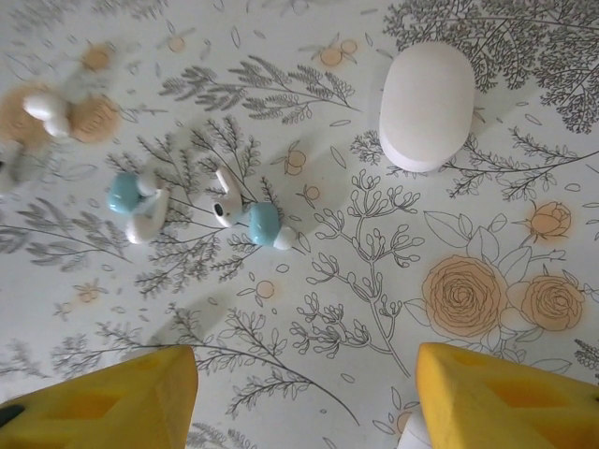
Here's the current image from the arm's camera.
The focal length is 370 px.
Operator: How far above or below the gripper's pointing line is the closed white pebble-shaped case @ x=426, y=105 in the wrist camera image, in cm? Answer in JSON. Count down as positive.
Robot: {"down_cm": -5.1}
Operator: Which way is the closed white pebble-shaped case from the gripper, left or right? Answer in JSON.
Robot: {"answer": "right"}
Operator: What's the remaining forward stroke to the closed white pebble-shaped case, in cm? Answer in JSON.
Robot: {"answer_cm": 10.1}
